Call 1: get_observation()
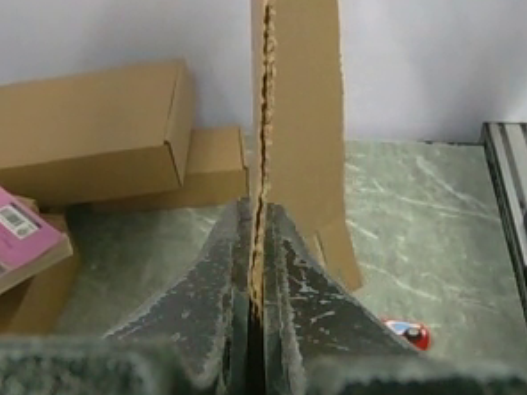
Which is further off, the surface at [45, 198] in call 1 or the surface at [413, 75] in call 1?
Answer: surface at [413, 75] in call 1
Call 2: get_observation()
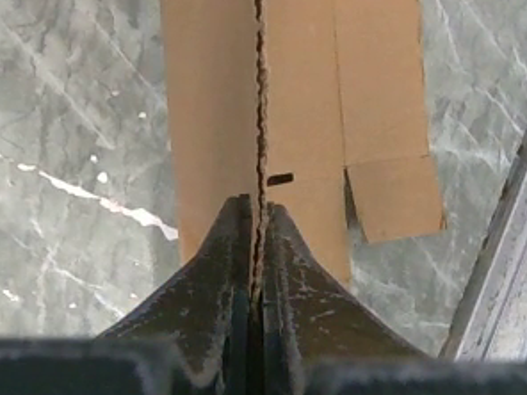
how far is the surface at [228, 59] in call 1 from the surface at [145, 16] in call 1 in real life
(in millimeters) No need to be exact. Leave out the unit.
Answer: 124
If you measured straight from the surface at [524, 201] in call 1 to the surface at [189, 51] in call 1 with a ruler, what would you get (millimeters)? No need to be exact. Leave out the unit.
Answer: 463
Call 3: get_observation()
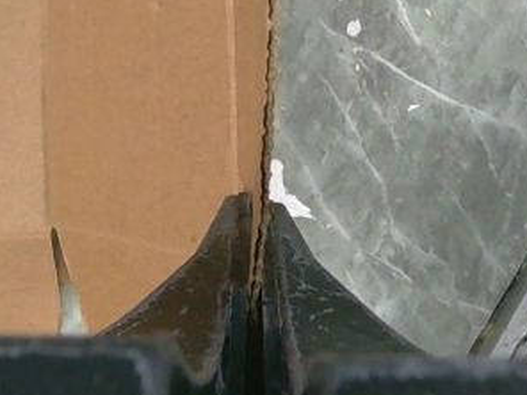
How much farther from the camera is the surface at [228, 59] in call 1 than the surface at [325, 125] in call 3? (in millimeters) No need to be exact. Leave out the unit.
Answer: 607
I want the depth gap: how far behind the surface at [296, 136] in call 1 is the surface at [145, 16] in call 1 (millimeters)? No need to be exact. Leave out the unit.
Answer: 549
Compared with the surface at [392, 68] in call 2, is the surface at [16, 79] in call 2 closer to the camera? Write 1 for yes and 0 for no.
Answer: 1
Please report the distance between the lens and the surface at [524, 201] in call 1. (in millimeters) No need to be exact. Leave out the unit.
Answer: 805
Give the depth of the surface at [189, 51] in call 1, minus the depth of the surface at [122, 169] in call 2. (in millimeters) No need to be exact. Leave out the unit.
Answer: 628
